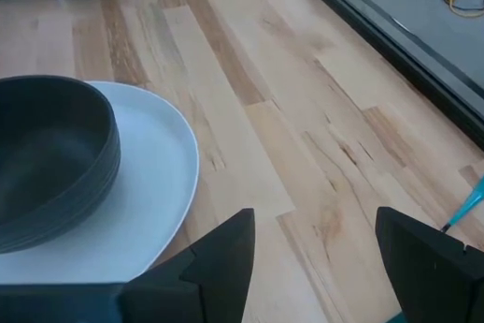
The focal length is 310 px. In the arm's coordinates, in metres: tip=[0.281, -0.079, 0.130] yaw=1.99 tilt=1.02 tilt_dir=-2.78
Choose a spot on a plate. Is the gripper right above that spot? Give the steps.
Plate: at (111, 248)
Spot straight below the gripper: (285, 313)
Offset right in the image ≈ -0.142 m
Offset up in the image ≈ 0.047 m
Image right, in the arm's axes = (cos(yaw), sin(yaw)) = (cos(1.99), sin(1.99)) = (-0.407, 0.913)
Image up, in the arm's axes = (-sin(yaw), cos(yaw)) = (-0.913, -0.407)
Move = offset right × image right + offset up × image up = -0.142 × (-0.407, 0.913) + 0.047 × (-0.913, -0.407) = (0.015, -0.149) m
New position = tip + move = (0.281, -0.079) + (0.015, -0.149) = (0.296, -0.228) m
Length of the move = √(0.015² + (-0.149)²) = 0.150 m
Lined up (within 0.02 m)? 0.150 ≥ 0.02, so no
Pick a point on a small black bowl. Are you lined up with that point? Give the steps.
Small black bowl: at (53, 132)
Spot straight below the gripper: (285, 313)
Offset right in the image ≈ -0.211 m
Offset up in the image ≈ 0.138 m
Image right, in the arm's axes = (cos(yaw), sin(yaw)) = (cos(1.99), sin(1.99)) = (-0.407, 0.913)
Image up, in the arm's axes = (-sin(yaw), cos(yaw)) = (-0.913, -0.407)
Move = offset right × image right + offset up × image up = -0.211 × (-0.407, 0.913) + 0.138 × (-0.913, -0.407) = (-0.040, -0.249) m
New position = tip + move = (0.281, -0.079) + (-0.040, -0.249) = (0.241, -0.328) m
Length of the move = √((-0.040)² + (-0.249)²) = 0.252 m
Lined up (within 0.02 m)? 0.252 ≥ 0.02, so no
